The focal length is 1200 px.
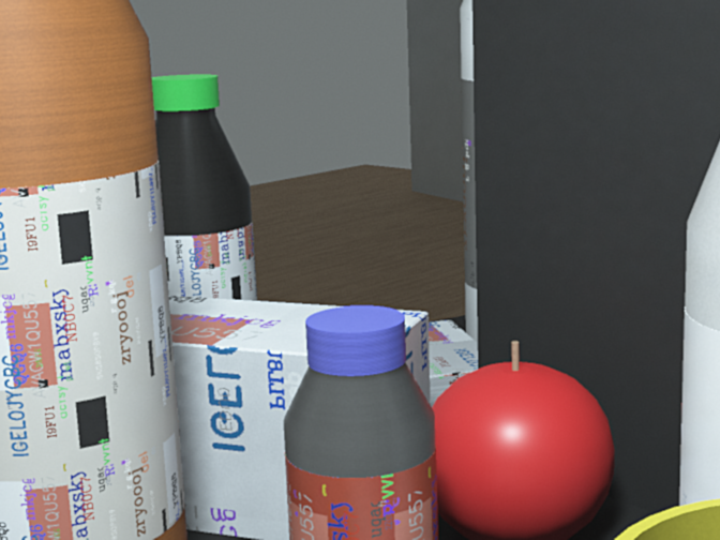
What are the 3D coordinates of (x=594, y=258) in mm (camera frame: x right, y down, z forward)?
(89, -4, 456)

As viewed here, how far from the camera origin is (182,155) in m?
0.518

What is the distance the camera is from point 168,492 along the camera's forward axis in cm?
36.8

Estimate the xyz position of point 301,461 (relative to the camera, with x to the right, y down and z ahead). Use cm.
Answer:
(-1.7, 5.6, 35.6)

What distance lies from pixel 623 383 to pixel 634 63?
0.121 metres

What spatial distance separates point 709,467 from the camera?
0.302 metres

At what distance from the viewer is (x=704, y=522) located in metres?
0.244

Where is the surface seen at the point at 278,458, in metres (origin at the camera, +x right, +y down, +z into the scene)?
(-0.030, 0.068, 0.436)

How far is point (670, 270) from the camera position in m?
0.431

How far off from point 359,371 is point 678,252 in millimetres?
142

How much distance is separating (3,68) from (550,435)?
209 millimetres

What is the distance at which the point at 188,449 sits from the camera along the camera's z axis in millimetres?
450

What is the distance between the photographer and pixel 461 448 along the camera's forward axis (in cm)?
40.8

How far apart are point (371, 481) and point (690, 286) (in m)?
0.109

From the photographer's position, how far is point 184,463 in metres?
0.452

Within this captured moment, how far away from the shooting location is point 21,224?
323 millimetres
